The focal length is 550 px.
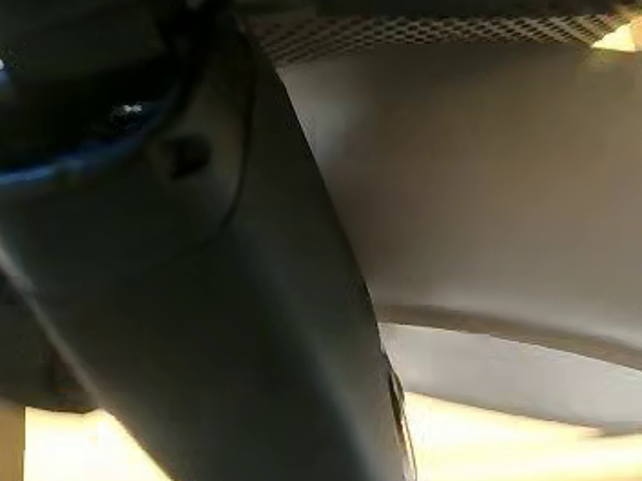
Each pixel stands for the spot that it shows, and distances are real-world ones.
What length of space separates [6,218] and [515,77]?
0.074 m

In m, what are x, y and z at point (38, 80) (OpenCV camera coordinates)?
(-0.028, -0.016, 0.059)

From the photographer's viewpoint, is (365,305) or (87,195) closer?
(87,195)

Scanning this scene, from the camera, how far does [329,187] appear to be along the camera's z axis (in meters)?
0.094

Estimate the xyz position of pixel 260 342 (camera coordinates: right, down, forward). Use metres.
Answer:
(-0.007, 0.013, 0.069)

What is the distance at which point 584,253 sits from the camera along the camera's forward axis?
0.087m

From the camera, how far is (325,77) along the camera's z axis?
0.092 meters

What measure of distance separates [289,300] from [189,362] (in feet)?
0.049

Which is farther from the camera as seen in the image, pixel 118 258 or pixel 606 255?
pixel 606 255

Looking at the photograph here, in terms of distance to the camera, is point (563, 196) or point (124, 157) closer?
point (124, 157)

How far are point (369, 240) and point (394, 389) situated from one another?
0.034 metres

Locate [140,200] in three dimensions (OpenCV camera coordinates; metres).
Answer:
(-0.018, -0.004, 0.057)

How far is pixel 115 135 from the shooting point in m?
0.058

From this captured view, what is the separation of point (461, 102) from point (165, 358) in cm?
5.9

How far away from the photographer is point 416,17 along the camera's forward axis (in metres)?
0.069

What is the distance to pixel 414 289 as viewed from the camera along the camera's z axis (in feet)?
0.303

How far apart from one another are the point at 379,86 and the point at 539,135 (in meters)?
0.027

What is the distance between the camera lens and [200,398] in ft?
0.243

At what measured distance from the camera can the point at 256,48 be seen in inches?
2.60

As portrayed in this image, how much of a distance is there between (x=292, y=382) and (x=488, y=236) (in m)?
0.040

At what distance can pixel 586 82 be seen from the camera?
8.7 cm
